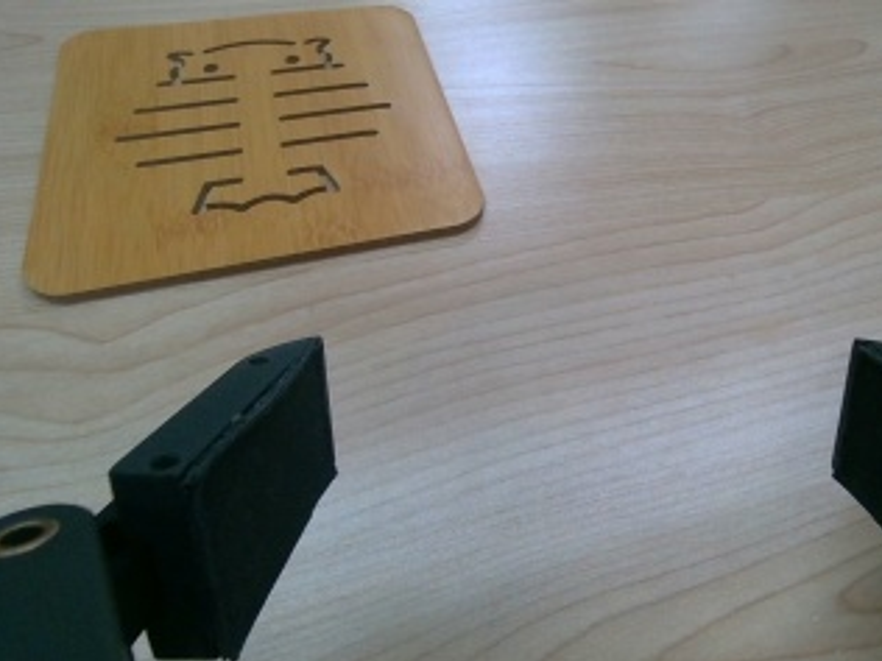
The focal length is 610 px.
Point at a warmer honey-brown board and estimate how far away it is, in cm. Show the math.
Position in the image: (252, 138)
Endpoints: (41, 170), (446, 100)
Size in pixels = sqrt((446 - 41)**2 + (170 - 100)**2) = 411 px
Physical size ~ 14.0 cm
Depth = focal length * physical size / size in pixels = 610 * 14.0 / 411 = 20.8 cm
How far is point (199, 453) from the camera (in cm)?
6.5
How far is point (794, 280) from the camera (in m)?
0.204
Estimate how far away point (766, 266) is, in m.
0.207
